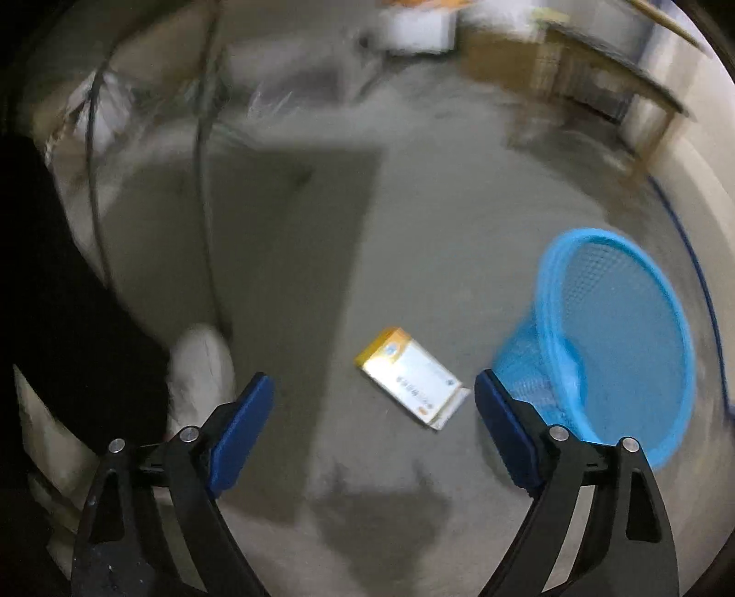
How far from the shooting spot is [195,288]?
14.93 inches

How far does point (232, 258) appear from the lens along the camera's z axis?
0.400 m

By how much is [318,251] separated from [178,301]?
0.243 m

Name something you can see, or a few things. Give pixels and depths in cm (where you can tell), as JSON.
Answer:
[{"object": "blue basket", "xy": [619, 330]}, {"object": "floor", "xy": [299, 229], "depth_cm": 42.3}]

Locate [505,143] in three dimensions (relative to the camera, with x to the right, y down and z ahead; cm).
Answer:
(30.9, -38.1, 54.3)

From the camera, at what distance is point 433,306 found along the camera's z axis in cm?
36.9

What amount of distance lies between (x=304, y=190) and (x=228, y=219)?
0.475ft

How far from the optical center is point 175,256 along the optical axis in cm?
40.2

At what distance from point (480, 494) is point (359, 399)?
19.6cm

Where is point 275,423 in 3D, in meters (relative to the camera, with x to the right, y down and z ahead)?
(-0.122, 0.147, 0.307)

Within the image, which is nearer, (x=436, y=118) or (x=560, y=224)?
(x=560, y=224)

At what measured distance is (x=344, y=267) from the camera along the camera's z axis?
0.394 metres

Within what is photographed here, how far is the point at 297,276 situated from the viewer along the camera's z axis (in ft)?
1.275

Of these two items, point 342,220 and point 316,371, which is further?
point 342,220

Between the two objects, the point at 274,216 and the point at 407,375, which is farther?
the point at 274,216

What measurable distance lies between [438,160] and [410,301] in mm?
318

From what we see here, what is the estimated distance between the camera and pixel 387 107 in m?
0.597

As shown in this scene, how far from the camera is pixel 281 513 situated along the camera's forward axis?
0.851 ft
